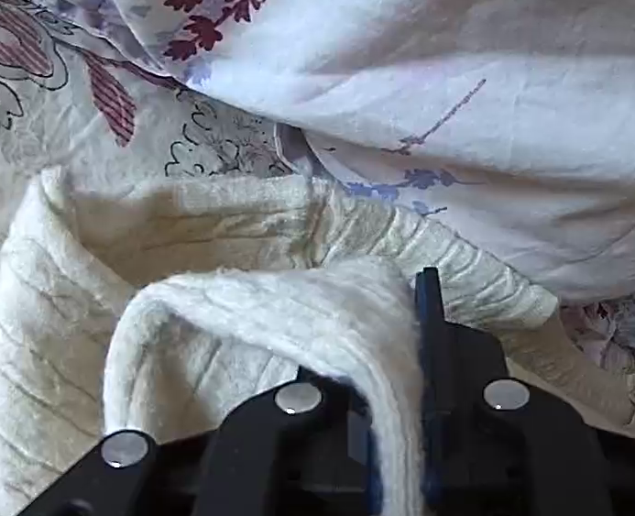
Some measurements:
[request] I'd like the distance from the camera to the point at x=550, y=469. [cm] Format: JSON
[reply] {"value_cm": 6.4}
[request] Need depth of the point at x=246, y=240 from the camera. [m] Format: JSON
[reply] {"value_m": 0.150}
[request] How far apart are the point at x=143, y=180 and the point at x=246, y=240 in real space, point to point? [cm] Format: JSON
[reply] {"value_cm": 3.2}
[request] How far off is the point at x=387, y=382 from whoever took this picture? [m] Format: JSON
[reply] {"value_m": 0.086}
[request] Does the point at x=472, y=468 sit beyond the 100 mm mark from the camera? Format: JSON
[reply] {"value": false}
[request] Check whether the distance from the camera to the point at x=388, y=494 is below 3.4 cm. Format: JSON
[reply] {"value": false}
